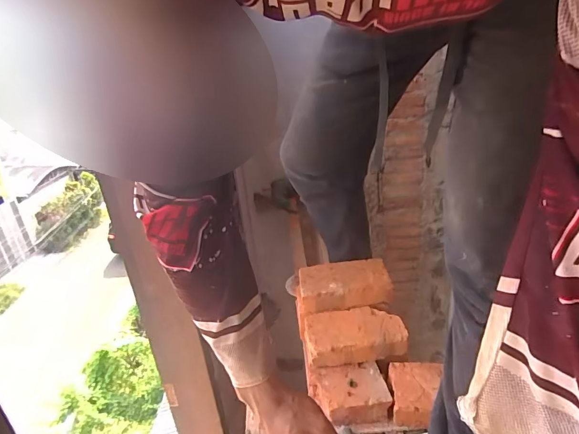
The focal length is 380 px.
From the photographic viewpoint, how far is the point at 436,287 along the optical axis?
2229mm

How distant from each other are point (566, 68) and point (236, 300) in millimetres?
342

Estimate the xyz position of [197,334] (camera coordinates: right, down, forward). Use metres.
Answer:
(-0.242, 0.307, 0.996)

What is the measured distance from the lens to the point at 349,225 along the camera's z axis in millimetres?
839

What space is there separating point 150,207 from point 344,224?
1.689 ft

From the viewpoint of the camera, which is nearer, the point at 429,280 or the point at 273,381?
the point at 273,381

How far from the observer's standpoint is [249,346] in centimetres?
41.3

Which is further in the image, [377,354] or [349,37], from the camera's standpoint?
[377,354]

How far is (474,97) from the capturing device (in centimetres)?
41.1

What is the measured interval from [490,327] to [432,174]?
5.927ft

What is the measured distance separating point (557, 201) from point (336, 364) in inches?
24.75

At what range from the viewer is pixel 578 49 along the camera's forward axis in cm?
20.3

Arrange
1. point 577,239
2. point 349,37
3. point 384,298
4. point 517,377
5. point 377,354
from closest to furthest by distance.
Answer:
point 577,239
point 517,377
point 349,37
point 377,354
point 384,298

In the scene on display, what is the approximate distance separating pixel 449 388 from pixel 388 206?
1.527m

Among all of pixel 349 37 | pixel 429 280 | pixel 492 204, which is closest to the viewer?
pixel 492 204

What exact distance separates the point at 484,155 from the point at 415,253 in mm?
1913

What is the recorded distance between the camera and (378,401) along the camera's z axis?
0.687m

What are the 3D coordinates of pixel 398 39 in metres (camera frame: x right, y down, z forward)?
(0.139, -0.226, 0.486)

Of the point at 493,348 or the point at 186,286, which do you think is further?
the point at 186,286

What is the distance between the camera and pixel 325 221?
2.812ft

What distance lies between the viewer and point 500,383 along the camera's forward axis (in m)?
0.309

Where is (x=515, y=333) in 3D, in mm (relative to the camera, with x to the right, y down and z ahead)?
(177, 92, 299)

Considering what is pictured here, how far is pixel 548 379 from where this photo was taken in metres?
0.280
